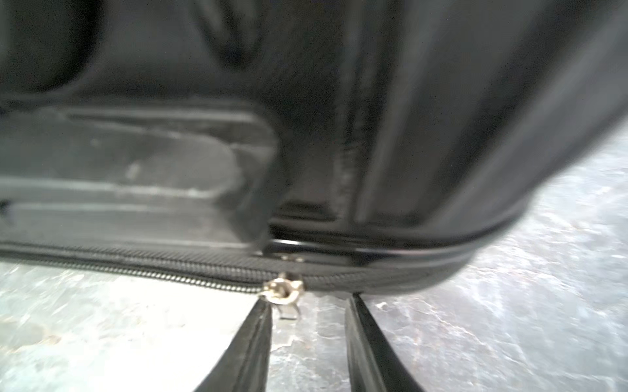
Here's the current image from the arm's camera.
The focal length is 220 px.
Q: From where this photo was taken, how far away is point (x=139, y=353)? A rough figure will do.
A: Depth: 15 centimetres.
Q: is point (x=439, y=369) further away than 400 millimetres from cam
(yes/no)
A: No.
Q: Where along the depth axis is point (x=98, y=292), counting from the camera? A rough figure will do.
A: 17 centimetres.
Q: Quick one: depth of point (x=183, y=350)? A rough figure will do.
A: I'd say 15 centimetres.
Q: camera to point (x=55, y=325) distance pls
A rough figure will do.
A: Roughly 16 centimetres from the viewpoint.
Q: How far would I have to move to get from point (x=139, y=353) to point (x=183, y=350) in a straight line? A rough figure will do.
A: It comes to 3 centimetres.
